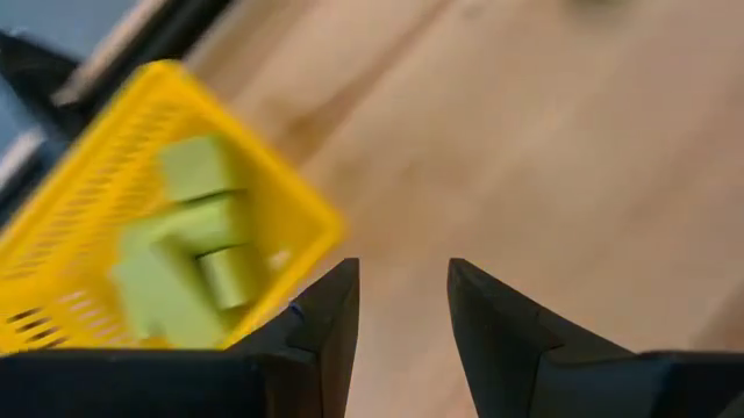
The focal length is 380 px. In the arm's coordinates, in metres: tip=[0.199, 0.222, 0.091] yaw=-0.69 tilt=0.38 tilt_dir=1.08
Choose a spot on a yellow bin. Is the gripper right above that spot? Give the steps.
Yellow bin: pixel (70, 267)
Going straight down, the gripper lands at: (408, 250)
Error right in the image ≈ -0.191 m
Error up in the image ≈ -0.009 m
Image right, in the arm's axes = (cos(yaw), sin(yaw)) = (cos(-0.69), sin(-0.69)) = (0.771, -0.637)
Image up, in the arm's axes = (-sin(yaw), cos(yaw)) = (0.637, 0.771)
Move = error right × image right + error up × image up = -0.191 × (0.771, -0.637) + (-0.009) × (0.637, 0.771) = (-0.153, 0.115) m
Target = tip + move = (0.199, 0.222) + (-0.153, 0.115) = (0.046, 0.337) m
Distance to move = √((-0.153)² + 0.115²) = 0.191 m
Lined up (within 0.02 m)? 0.191 ≥ 0.02, so no
